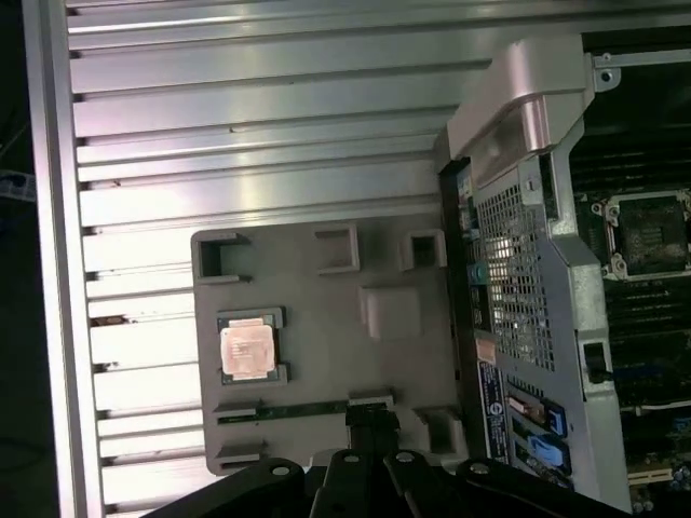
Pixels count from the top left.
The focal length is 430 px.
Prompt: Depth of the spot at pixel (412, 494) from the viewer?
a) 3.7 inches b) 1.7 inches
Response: a)

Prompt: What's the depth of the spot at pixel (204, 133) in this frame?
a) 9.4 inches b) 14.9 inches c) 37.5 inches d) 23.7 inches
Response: b)

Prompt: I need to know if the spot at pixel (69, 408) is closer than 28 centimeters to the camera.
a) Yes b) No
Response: b)

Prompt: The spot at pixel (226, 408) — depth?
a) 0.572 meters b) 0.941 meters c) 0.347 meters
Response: c)

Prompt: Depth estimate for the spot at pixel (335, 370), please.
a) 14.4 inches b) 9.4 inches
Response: a)

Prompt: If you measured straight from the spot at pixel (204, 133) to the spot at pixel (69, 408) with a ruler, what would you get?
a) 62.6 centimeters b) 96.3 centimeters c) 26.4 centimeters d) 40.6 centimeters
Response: c)

